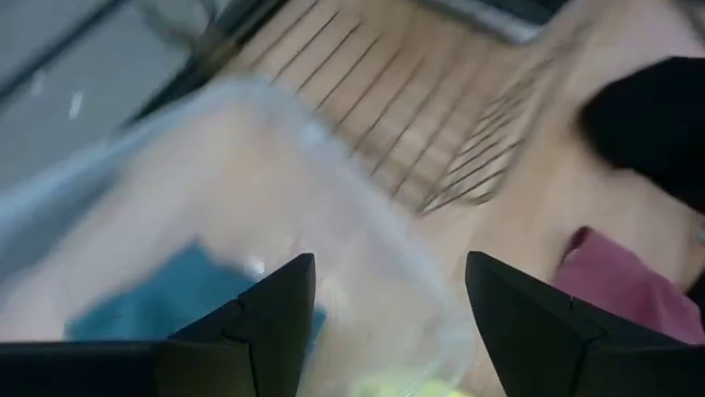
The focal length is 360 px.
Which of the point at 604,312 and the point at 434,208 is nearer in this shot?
the point at 604,312

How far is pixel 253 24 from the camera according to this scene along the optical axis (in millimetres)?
389

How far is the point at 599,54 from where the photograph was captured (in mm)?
420

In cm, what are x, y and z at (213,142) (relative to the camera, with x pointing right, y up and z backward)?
(-13.8, 5.7, -34.5)

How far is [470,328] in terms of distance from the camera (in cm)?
30.4

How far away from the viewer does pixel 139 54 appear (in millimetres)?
368

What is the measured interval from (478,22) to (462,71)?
0.206 ft

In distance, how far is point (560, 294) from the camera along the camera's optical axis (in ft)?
0.246

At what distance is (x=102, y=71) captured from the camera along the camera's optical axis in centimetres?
36.0

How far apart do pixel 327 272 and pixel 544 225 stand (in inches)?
8.34

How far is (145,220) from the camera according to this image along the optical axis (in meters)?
0.316

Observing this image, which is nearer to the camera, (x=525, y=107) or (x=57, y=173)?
(x=57, y=173)

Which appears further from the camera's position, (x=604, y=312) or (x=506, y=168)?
(x=506, y=168)

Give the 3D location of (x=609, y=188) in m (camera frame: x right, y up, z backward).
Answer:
(0.259, 0.014, -0.360)

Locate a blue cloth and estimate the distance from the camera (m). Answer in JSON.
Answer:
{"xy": [166, 298], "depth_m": 0.249}

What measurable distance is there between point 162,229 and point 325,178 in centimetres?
15.2

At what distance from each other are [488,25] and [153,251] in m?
0.417

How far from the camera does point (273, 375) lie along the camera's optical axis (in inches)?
2.76
